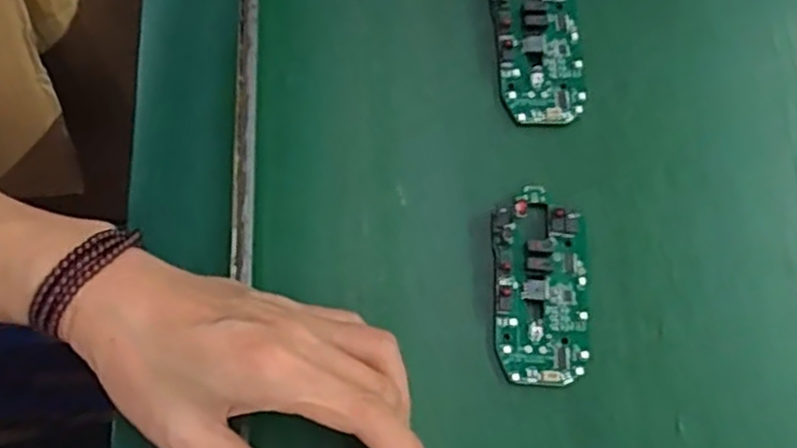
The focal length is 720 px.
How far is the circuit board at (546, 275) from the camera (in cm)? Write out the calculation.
Endpoints: (537, 187), (542, 387)
True size ~ 9.7 cm
Apparent size = sqrt((542 - 537)**2 + (387 - 187)**2) = 200 px
Distance from the camera = focal length * true size / apparent size = 720 * 9.7 / 200 = 34.9 cm
